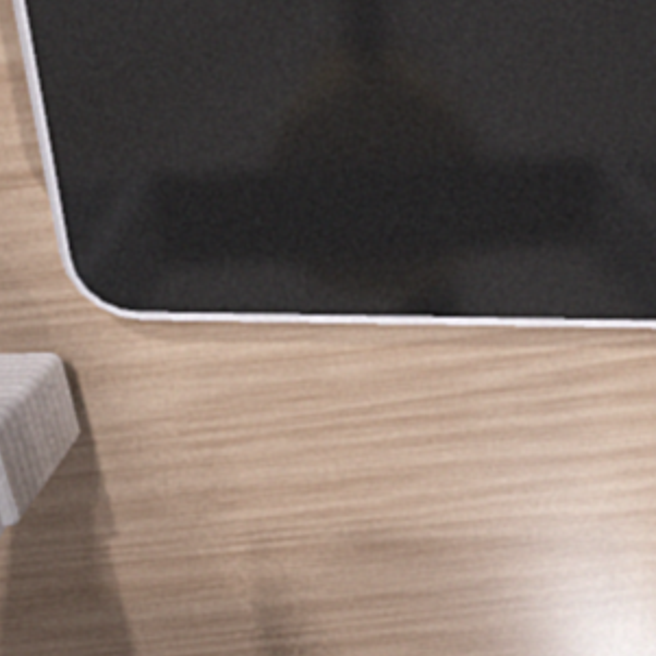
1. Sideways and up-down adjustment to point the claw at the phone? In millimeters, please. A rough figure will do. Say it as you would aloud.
Right twelve millimetres; up fifty-four millimetres.
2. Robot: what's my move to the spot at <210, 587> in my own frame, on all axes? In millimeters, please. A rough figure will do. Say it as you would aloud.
Left thirty-six millimetres; down forty-seven millimetres; forward five millimetres.
